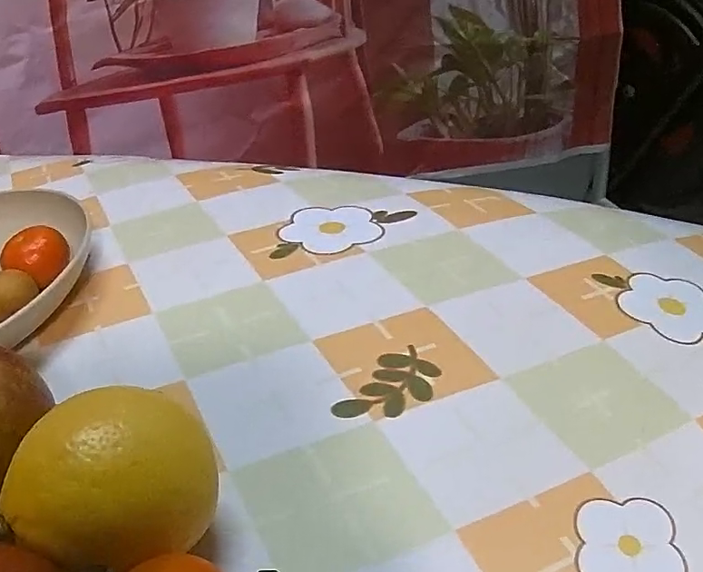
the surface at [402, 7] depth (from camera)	0.955 meters.
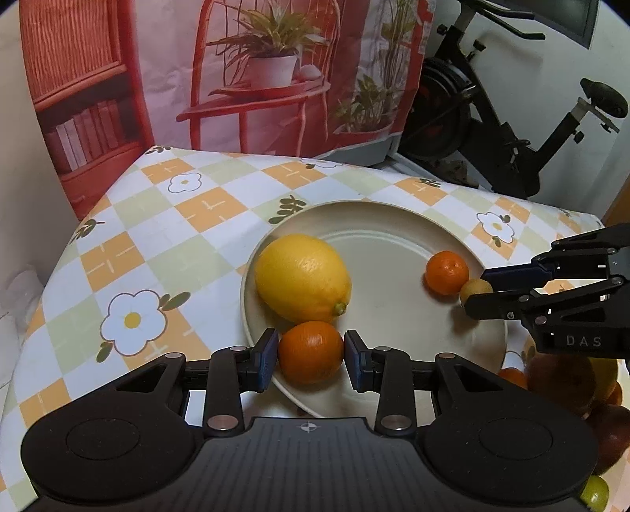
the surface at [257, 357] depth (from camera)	0.116 meters.
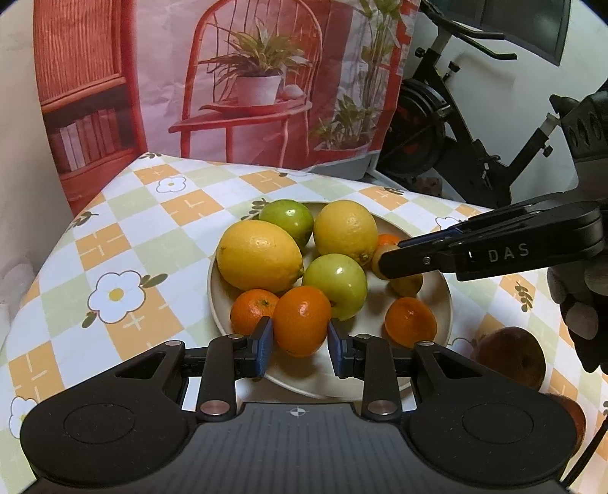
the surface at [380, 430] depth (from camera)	0.052 meters.
